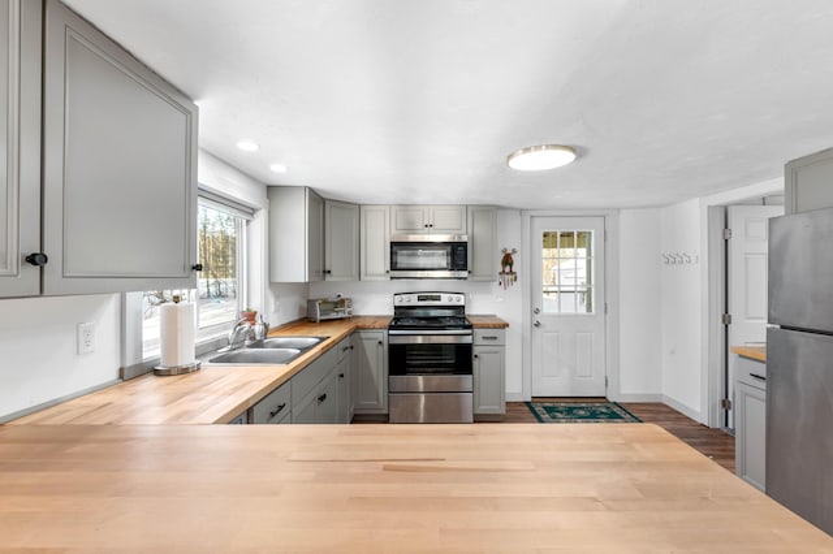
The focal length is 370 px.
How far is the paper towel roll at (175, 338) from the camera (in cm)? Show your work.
Edges: (178, 302), (178, 367)
Real size ≈ 30.5 cm
Apparent size = 367 - 302 = 65 px
Distance = focal length * real size / apparent size = 370 * 30.5 / 65 = 173.6 cm
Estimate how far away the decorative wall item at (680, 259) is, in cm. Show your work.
Edges: (662, 259), (699, 257)
Real size ≈ 36.2 cm
Apparent size = sqrt((699 - 662)^2 + (259 - 257)^2) = 37 px
Distance = focal length * real size / apparent size = 370 * 36.2 / 37 = 362.0 cm
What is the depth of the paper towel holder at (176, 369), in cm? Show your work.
Edges: (152, 370), (201, 366)
Real size ≈ 22.9 cm
Apparent size = sqrt((201 - 152)^2 + (370 - 366)^2) = 49 px
Distance = focal length * real size / apparent size = 370 * 22.9 / 49 = 172.9 cm
